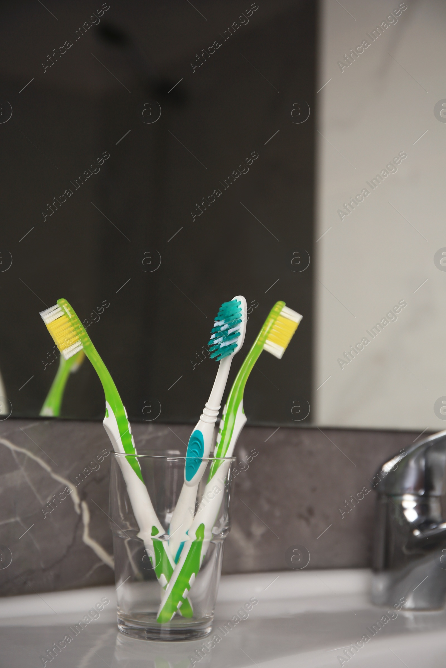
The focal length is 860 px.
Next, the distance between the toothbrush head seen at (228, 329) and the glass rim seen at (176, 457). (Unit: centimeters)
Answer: Around 8.0 cm.
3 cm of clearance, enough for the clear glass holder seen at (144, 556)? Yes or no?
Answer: No.
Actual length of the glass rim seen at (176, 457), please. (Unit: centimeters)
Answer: Around 6.6 cm.
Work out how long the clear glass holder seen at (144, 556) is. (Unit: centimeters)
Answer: Around 10.1 cm.
